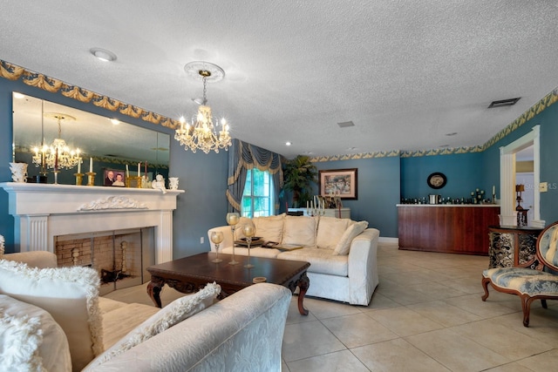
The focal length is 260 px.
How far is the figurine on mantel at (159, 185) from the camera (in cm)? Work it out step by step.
Opposite edges: (162, 175), (162, 193)
True span ~ 25.1 cm
Apparent span = 193 - 175 = 18 px
Distance = focal length * true span / apparent span = 260 * 25.1 / 18 = 362.6 cm
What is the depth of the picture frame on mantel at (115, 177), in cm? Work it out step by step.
Opposite edges: (103, 177), (124, 177)
True span ~ 26.5 cm
Apparent span = 124 - 103 = 21 px
Distance = focal length * true span / apparent span = 260 * 26.5 / 21 = 328.1 cm
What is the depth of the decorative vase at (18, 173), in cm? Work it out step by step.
Opposite edges: (18, 162), (18, 182)
True span ~ 18.4 cm
Apparent span = 182 - 162 = 20 px
Distance = focal length * true span / apparent span = 260 * 18.4 / 20 = 239.2 cm
